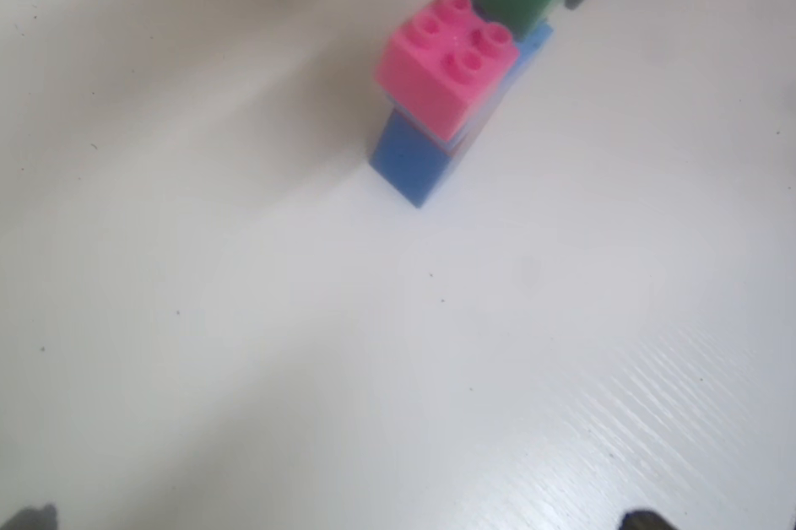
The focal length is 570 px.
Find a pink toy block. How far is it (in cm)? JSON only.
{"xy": [451, 54], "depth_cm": 16.9}
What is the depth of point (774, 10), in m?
0.397
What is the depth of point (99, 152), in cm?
23.1
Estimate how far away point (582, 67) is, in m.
0.322
